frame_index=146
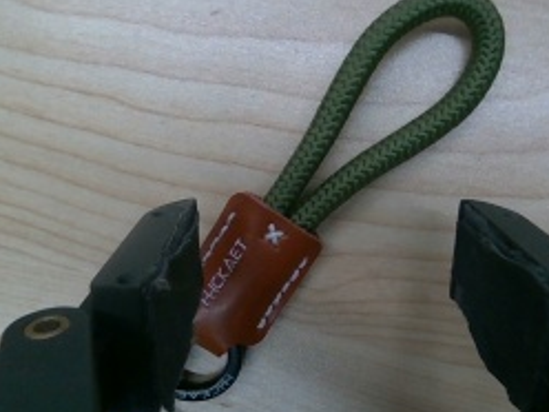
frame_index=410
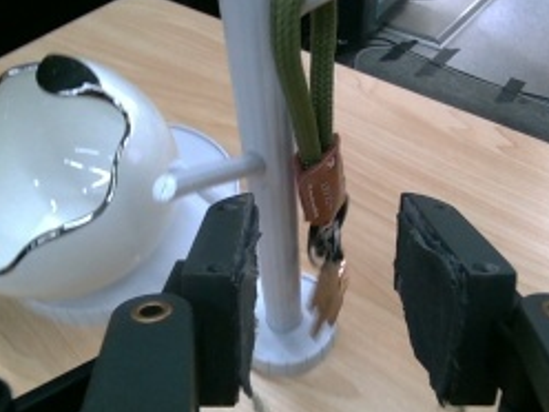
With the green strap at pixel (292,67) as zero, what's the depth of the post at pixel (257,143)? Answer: 0.029 m
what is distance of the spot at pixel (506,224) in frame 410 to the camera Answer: 0.310 m
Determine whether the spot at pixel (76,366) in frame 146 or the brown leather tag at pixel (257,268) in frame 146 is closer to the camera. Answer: the spot at pixel (76,366) in frame 146
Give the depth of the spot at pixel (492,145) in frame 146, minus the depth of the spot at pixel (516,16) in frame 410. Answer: -1.603 m
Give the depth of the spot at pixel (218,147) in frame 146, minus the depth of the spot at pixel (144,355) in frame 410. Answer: 0.062 m
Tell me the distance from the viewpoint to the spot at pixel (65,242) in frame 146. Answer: 0.133 m
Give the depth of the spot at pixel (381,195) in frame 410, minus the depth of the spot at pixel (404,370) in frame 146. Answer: 0.214 m
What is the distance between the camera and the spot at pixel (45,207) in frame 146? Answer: 0.133 m
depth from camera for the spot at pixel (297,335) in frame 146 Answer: 0.124 m
